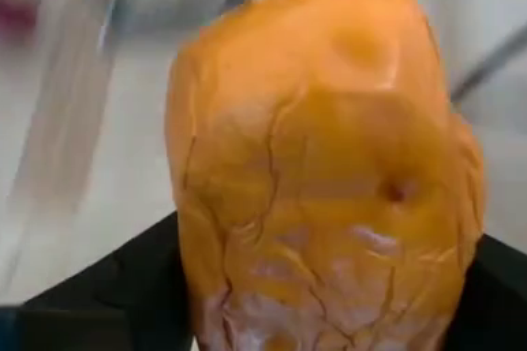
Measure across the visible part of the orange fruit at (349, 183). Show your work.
Real span ≈ 5.0 cm
Edges: (176, 207), (482, 165)
Span in the image = √((482 - 176)² + (207 - 165)²) = 309 px
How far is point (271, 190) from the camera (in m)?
0.066
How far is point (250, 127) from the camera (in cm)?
6.5
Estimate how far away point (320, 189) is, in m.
0.066
